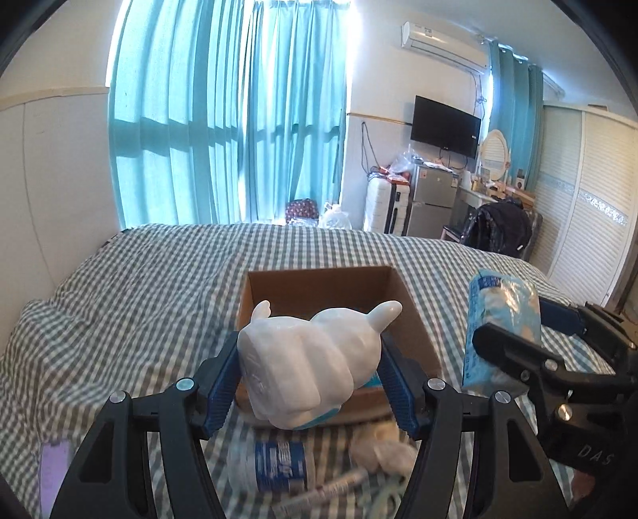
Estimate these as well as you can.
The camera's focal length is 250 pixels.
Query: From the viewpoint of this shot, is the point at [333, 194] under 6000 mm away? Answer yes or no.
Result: Yes.
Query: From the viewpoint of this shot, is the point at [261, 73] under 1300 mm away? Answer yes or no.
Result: No.
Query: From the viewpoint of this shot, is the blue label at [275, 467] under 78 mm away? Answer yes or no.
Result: No.
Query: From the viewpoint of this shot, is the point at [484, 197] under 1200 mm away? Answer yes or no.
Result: No.
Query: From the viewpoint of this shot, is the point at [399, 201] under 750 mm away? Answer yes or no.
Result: No.
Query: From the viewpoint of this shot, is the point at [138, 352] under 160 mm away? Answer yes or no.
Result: No.
